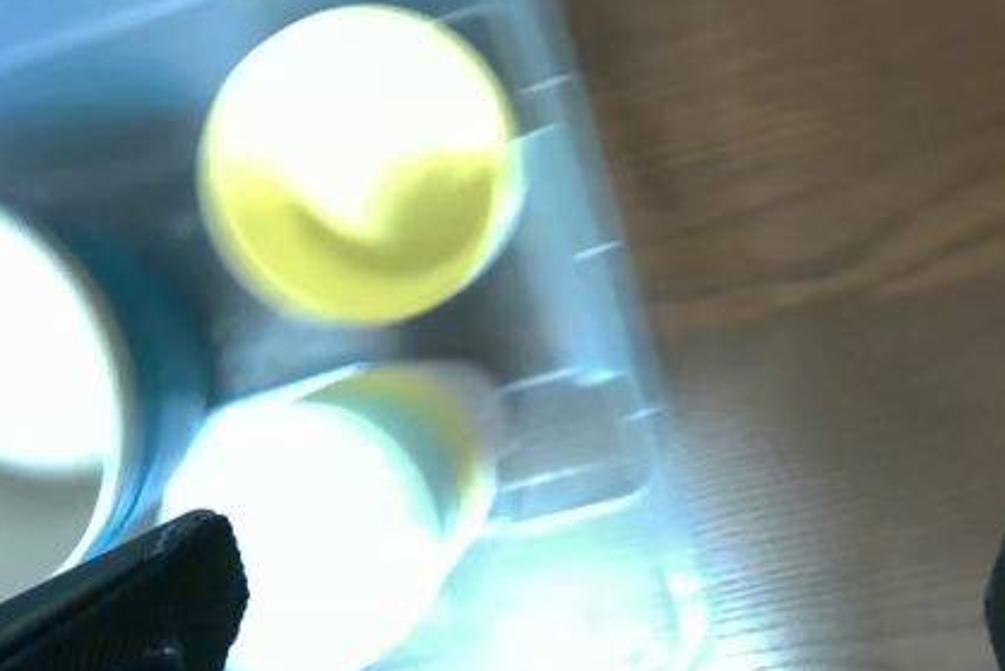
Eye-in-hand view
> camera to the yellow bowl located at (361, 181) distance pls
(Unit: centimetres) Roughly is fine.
34
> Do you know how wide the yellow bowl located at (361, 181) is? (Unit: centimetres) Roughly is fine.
12
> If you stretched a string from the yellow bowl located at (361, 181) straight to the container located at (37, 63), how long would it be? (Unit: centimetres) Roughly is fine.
18
